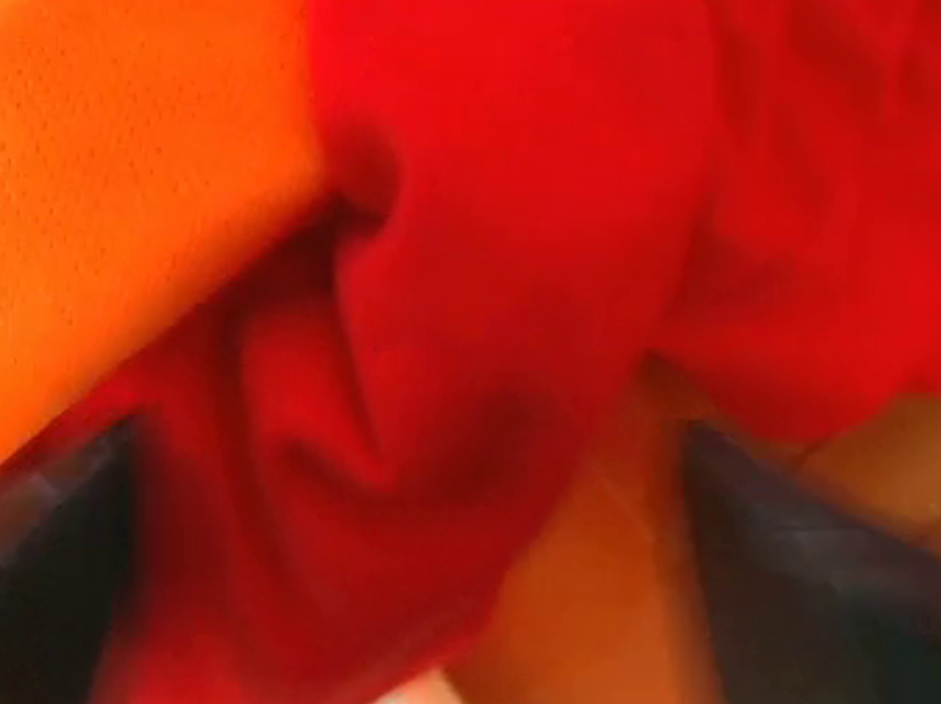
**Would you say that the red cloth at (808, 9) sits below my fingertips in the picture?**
no

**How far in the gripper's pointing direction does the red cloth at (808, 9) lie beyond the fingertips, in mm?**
54

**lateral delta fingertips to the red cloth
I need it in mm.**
58 to the right

